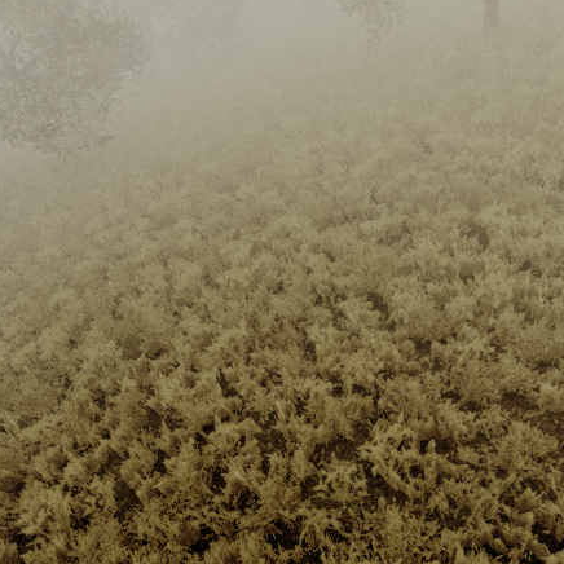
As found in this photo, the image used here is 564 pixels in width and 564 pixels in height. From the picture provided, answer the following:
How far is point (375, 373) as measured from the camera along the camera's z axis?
16.3 feet

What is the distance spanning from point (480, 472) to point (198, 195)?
8.80 m

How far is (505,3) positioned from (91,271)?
62.4 ft

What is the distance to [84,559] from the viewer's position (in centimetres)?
359

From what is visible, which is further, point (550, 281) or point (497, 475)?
point (550, 281)

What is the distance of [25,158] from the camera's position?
66.9 ft

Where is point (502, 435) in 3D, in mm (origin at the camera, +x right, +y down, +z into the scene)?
(2049, 1443, 3813)

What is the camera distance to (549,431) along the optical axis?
4140mm

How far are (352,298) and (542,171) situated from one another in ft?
13.6

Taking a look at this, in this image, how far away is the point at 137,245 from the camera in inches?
372

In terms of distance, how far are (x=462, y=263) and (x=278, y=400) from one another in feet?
11.2

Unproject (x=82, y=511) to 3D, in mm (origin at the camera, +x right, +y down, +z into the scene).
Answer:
(-2387, 2744, 4560)

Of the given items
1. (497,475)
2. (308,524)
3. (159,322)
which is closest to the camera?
(308,524)

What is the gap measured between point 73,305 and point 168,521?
18.1 feet

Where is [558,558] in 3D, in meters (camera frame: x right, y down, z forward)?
(2.13, 2.14, 3.07)

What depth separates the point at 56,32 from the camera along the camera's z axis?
15192 mm

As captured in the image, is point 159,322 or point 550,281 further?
point 159,322

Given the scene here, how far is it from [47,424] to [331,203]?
6545 millimetres

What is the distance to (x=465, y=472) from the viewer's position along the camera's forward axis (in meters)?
3.89

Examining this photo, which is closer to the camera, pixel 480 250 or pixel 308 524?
pixel 308 524

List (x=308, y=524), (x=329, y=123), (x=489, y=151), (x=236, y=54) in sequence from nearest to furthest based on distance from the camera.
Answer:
(x=308, y=524), (x=489, y=151), (x=329, y=123), (x=236, y=54)

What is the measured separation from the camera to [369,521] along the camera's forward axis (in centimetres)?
368

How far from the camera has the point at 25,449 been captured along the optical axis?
5.37 m
